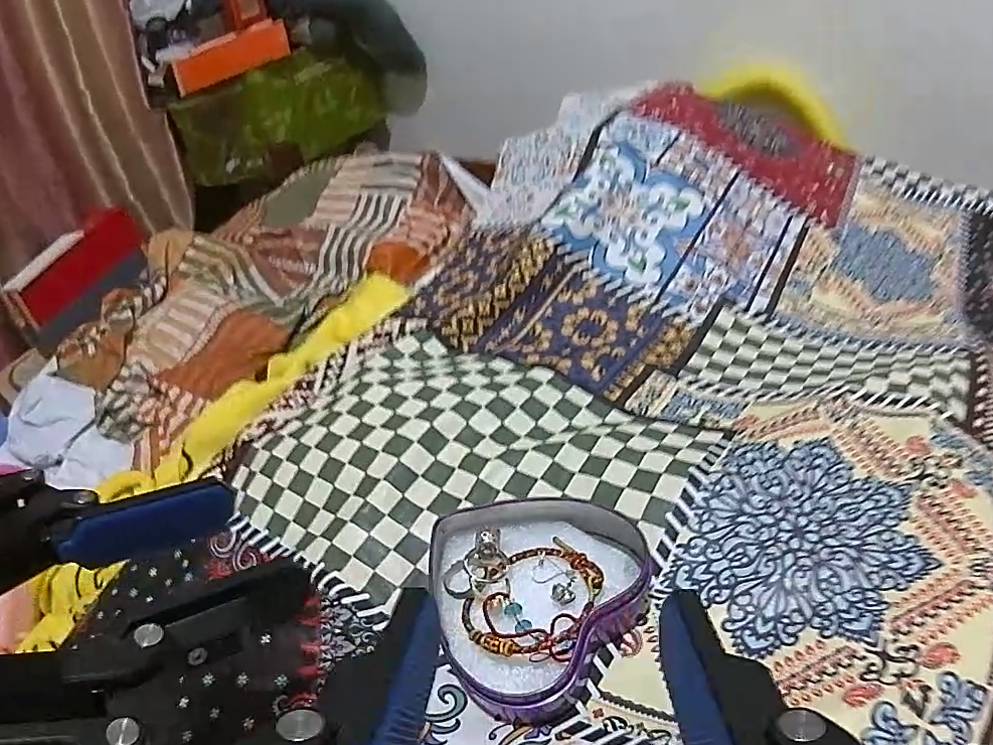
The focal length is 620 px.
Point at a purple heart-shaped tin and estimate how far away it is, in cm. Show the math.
Location: (621, 575)
Endpoints: (525, 500), (572, 710)
Apparent span = √((572 - 525)² + (710 - 500)²) = 215 px
Physical span ≈ 9.9 cm
Distance = focal length · physical span / apparent span = 620 · 9.9 / 215 = 28.5 cm
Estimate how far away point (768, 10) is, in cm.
96.9
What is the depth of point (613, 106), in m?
0.568
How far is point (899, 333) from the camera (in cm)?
43.8
